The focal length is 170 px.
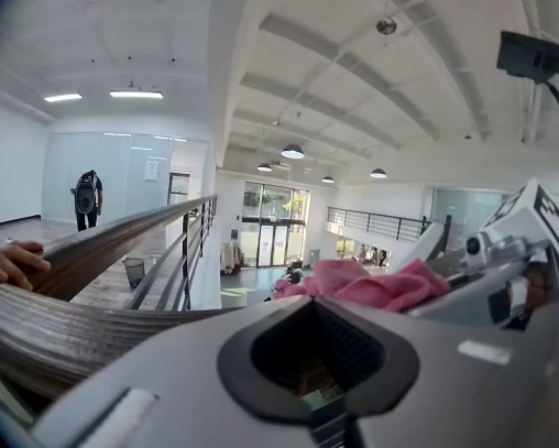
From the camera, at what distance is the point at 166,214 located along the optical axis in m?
0.674

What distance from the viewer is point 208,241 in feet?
10.780

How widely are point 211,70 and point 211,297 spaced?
2.061 meters

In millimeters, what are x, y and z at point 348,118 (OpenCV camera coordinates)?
(1807, -2917, 3748)

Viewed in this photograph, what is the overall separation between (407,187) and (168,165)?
7.268m

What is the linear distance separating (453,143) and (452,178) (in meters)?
1.140

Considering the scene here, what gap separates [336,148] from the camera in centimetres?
533.3

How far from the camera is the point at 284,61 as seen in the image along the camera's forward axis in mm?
2289

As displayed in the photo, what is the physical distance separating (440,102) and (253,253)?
8680 mm

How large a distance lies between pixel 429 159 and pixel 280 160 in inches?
220.54

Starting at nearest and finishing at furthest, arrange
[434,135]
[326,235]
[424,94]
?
[424,94] < [434,135] < [326,235]

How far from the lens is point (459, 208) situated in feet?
12.665

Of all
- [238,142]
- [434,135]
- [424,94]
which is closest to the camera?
[424,94]

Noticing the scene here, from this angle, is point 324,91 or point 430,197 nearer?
point 324,91

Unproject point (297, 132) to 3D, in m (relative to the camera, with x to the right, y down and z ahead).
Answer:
(0.509, -2.906, 4.783)

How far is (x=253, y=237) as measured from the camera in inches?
310.10

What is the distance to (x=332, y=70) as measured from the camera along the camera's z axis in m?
2.308

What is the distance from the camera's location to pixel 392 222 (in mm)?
5228

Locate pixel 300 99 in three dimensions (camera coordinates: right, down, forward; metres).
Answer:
(0.420, -2.975, 3.326)

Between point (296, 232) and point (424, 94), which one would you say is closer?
point (424, 94)

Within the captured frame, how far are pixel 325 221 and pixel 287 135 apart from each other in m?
4.501

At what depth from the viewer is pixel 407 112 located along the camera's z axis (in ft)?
8.724

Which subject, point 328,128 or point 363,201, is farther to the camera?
point 363,201
